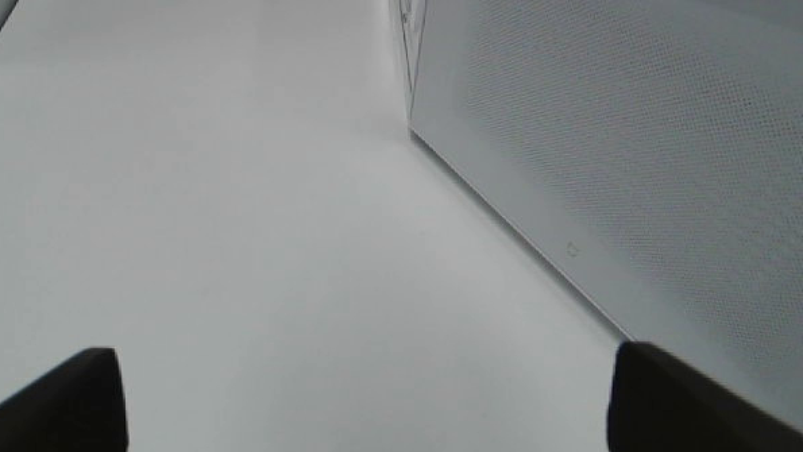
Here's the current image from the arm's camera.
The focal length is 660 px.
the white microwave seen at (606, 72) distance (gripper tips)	0.289 metres
